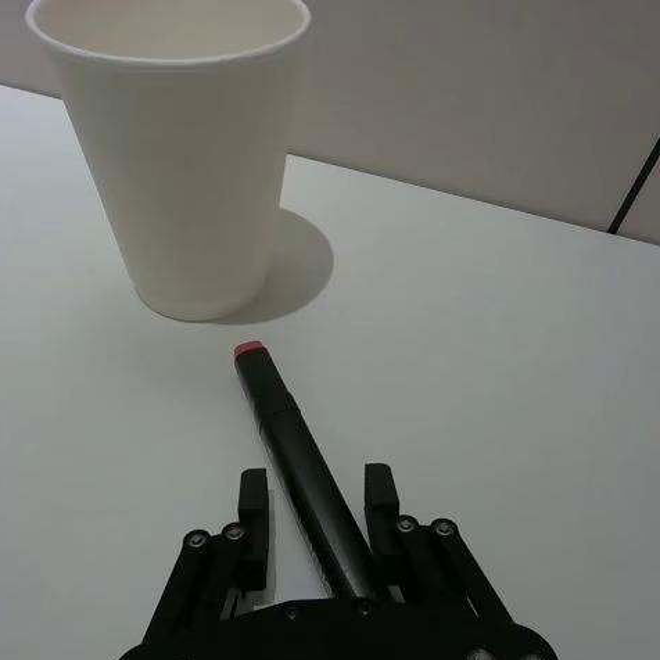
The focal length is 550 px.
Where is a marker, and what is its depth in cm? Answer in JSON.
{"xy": [339, 544], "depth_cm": 15.6}
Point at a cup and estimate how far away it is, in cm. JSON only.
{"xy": [178, 86], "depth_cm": 15.7}
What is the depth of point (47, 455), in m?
0.20
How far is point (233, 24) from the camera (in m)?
0.21
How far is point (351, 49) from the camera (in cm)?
28.4
